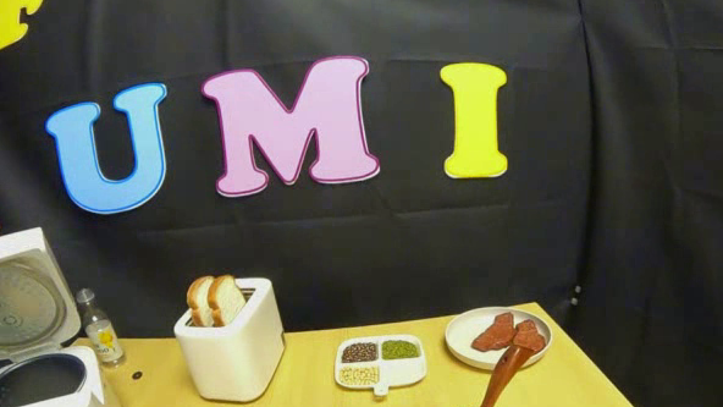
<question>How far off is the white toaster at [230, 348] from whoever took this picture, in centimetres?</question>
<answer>54.0 centimetres</answer>
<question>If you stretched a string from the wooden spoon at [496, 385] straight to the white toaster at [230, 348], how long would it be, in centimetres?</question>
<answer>39.4 centimetres</answer>
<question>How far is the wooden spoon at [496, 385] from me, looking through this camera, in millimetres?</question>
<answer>352 millimetres</answer>
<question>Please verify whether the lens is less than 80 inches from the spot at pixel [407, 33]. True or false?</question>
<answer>True</answer>
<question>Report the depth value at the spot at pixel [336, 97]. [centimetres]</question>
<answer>82.2 centimetres</answer>
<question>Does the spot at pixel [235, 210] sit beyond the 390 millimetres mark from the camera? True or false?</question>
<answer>True</answer>
